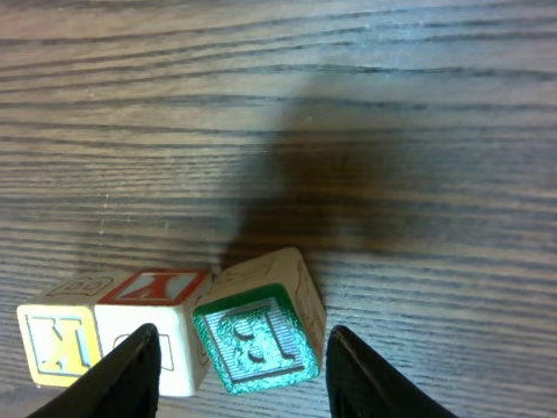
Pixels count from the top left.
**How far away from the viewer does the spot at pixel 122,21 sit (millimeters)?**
Maybe 121 mm.

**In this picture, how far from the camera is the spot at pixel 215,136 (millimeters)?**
Somewhere near 125 mm.

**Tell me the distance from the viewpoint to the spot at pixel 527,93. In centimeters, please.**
About 10.9 cm from the camera.

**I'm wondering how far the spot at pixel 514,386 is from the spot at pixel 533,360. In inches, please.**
Straight line: 0.4 in.

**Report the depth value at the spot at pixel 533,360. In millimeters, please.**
Roughly 124 mm from the viewpoint.

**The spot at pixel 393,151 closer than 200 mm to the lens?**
Yes

